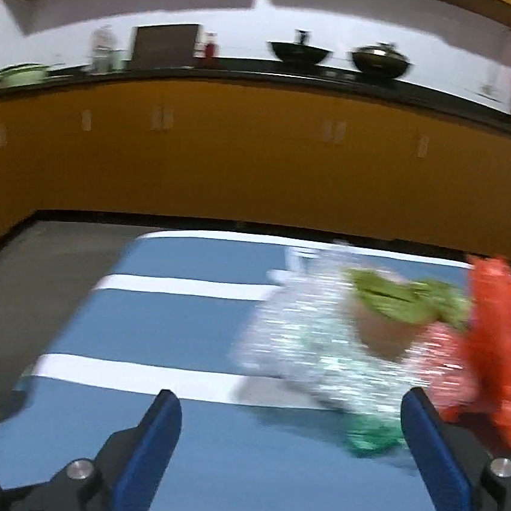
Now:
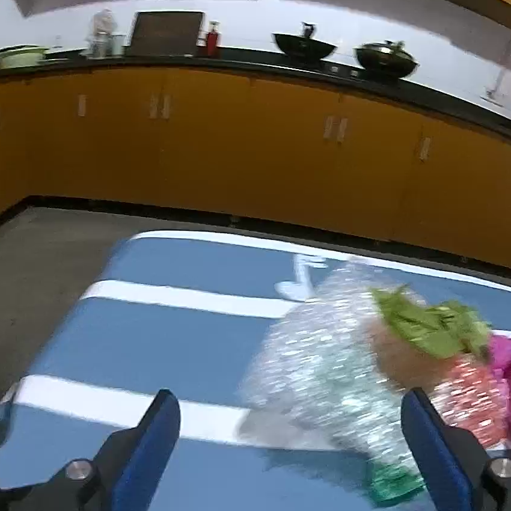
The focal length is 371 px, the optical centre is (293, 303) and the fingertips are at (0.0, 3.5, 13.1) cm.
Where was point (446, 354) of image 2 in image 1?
[416, 321]
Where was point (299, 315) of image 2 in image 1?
[284, 290]
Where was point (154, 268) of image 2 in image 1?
[157, 262]
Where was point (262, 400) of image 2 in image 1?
[252, 364]
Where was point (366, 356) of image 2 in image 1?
[345, 324]
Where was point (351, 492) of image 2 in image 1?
[332, 445]
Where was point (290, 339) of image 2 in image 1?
[275, 309]
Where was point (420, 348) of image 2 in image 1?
[390, 316]
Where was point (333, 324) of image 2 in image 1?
[314, 297]
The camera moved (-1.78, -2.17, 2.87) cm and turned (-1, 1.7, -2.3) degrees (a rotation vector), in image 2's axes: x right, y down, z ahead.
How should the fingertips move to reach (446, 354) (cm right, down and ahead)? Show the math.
Same point in image 1: (416, 321)
Lens distortion: too large to triangulate
Depth: about 20.5 cm
Right of the camera: about 9.1 cm
Down from the camera: about 3.1 cm
Offset = (right, down, depth) - fingertips = (9.1, 3.1, 20.5) - (0.0, 3.5, 13.1) = (9.1, -0.4, 7.4) cm
Between the fingers? no
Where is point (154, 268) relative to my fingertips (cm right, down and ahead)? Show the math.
Same point in image 1: (157, 262)
Lens distortion: small
Without the rotation = (157, 262) rotated by (1, -1.7, 2.3) degrees = (146, 249)
Disparity in y = 249 - 268 = -19 px
Pixels from centre = 249 - 303 = -54 px
Depth = (focal length * move down - pixels from centre * move ahead) / disparity = (371 * (-2.17) - (-54) * 2.87) / (-19) = (-805.07 - (-154.98)) / (-19) = -650.09 / (-19) = 34.2 cm
Right of the camera: about -13.5 cm
Down from the camera: about -3.4 cm
Offset = (right, down, depth) - fingertips = (-13.5, -3.4, 34.2) - (0.0, 3.5, 13.1) = (-13.5, -6.9, 21.1) cm
Between the fingers? no
